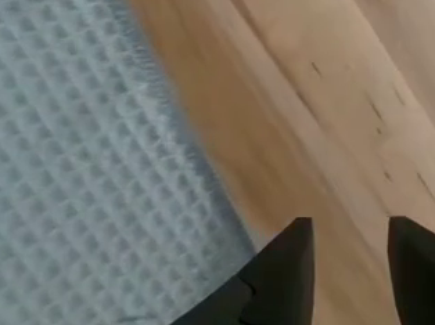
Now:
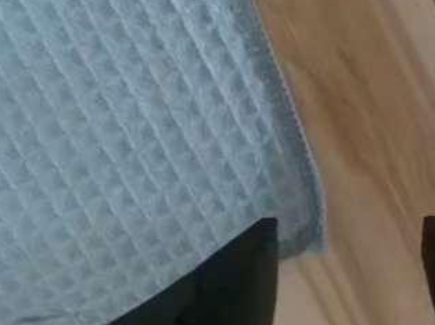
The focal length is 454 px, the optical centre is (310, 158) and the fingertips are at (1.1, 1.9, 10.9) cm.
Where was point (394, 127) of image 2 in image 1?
[297, 197]
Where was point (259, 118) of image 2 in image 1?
[201, 204]
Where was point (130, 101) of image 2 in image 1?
[97, 205]
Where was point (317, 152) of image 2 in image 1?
[248, 222]
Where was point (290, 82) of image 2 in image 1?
[221, 175]
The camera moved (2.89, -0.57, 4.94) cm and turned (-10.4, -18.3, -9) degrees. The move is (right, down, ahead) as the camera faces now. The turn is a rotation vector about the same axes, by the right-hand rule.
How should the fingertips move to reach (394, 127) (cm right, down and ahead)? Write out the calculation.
Same point in image 1: (297, 197)
Lens distortion: small
With the camera's turn undone = (297, 197) rotated by (10.4, 18.3, 9) degrees = (446, 123)
Parallax in x = 446 − 394 = 52 px
Pixels from centre = 446 − 310 = 136 px
Depth = (focal length × move right − pixels from centre × move ahead) ÷ parallax = (454 × 2.89 − 136 × 4.94) ÷ 52 = (1312.06 − 671.84) ÷ 52 = 640.22 ÷ 52 = 12.3 cm
Right of the camera = (x − centre x) × depth ÷ focal length = (394 − 310) × 12.3 ÷ 454 = 2.3 cm
Down from the camera = (y − centre y) × depth ÷ focal length = (127 − 158) × 12.3 ÷ 454 = -0.8 cm
Offset = (right, down, depth) − fingertips = (2.3, -0.8, 12.3) − (1.1, 1.9, 10.9) = (1.2, -2.7, 1.4) cm
Would the fingertips close on that exact spot? no
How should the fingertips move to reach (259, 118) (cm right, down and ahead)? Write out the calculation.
Same point in image 1: (201, 204)
Lens distortion: small
With the camera's turn undone = (201, 204) rotated by (10.4, 18.3, 9) degrees = (349, 115)
Parallax in x = 349 − 259 = 90 px
Pixels from centre = 349 − 310 = 39 px
Depth = (focal length × move right − pixels from centre × move ahead) ÷ parallax = (454 × 2.89 − 39 × 4.94) ÷ 90 = (1312.06 − 192.66) ÷ 90 = 1119.4 ÷ 90 = 12.4 cm
Right of the camera = (x − centre x) × depth ÷ focal length = (259 − 310) × 12.4 ÷ 454 = -1.4 cm
Down from the camera = (y − centre y) × depth ÷ focal length = (118 − 158) × 12.4 ÷ 454 = -1.1 cm
Offset = (right, down, depth) − fingertips = (-1.4, -1.1, 12.4) − (1.1, 1.9, 10.9) = (-2.5, -3.0, 1.5) cm
Would the fingertips close on that exact spot? no
